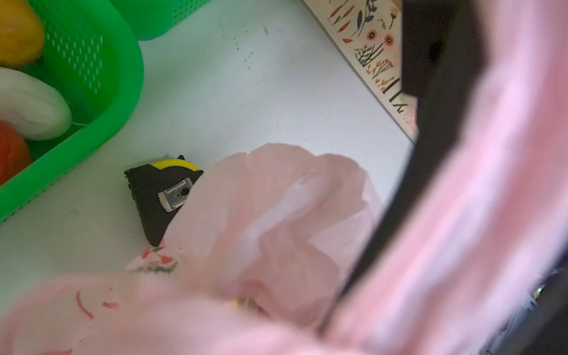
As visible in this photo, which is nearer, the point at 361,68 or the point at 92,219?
the point at 92,219

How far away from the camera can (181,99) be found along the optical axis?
361 mm

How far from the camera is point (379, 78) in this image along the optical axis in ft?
1.52

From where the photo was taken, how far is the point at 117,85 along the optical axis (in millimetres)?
254

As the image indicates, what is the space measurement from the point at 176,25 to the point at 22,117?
194 millimetres

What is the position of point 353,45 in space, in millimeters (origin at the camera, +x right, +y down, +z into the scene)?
(81, -149, 461)

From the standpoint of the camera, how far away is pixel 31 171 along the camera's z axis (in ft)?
0.65

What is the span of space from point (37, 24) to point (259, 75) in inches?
8.71

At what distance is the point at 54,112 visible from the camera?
271 millimetres

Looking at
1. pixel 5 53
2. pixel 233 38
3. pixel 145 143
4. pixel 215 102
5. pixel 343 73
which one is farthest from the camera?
pixel 343 73

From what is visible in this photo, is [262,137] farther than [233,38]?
No

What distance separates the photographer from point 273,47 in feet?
1.41

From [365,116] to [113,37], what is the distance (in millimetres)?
299

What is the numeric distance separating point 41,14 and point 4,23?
0.144 feet

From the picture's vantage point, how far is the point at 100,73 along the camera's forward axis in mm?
283

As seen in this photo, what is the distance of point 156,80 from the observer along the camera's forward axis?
1.171 feet

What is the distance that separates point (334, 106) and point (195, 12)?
191 mm

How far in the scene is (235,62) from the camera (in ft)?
1.32

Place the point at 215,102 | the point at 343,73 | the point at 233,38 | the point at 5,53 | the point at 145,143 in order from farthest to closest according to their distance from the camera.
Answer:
the point at 343,73
the point at 233,38
the point at 215,102
the point at 145,143
the point at 5,53

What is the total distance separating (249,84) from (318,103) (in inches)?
3.38

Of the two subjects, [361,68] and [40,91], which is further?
[361,68]

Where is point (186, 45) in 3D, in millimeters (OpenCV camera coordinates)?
(-111, -135, 385)

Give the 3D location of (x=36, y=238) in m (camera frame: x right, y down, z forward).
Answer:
(-0.213, 0.049, 0.265)
